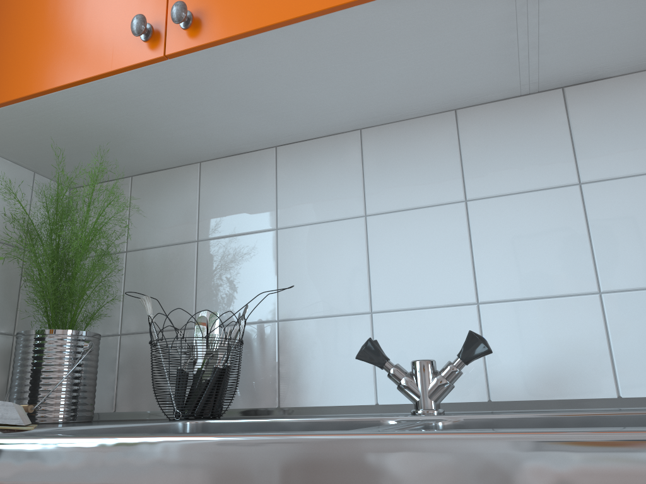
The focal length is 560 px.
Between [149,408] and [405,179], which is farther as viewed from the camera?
[149,408]

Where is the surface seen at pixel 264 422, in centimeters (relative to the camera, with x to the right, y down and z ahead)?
(-6, 29, 85)

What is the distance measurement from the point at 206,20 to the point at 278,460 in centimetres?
73

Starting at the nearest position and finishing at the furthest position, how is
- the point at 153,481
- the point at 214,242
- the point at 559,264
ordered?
1. the point at 153,481
2. the point at 559,264
3. the point at 214,242

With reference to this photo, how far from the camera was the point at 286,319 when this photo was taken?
1.08m

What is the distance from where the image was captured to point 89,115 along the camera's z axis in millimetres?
1046

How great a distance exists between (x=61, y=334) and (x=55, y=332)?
0.04ft

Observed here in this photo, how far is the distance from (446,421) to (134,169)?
88cm

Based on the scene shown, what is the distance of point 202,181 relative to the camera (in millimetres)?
1237

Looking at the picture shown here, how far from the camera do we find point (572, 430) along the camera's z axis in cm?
28

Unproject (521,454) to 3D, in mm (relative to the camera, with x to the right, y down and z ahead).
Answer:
(106, 108, 275)

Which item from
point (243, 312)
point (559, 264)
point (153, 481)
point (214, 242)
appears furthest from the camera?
point (214, 242)

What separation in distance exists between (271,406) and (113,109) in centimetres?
62

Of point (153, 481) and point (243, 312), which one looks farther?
point (243, 312)

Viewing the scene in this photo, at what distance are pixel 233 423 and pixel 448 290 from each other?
42 cm

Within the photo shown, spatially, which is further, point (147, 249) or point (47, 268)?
point (147, 249)

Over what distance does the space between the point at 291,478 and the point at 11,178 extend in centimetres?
113

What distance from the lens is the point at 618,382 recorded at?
84 cm

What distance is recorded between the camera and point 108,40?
94 centimetres

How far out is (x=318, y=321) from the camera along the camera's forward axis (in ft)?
3.44

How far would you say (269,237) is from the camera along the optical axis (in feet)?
3.73

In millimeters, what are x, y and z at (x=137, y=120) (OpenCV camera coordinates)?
(-322, -221, 1069)

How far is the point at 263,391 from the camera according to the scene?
1051mm
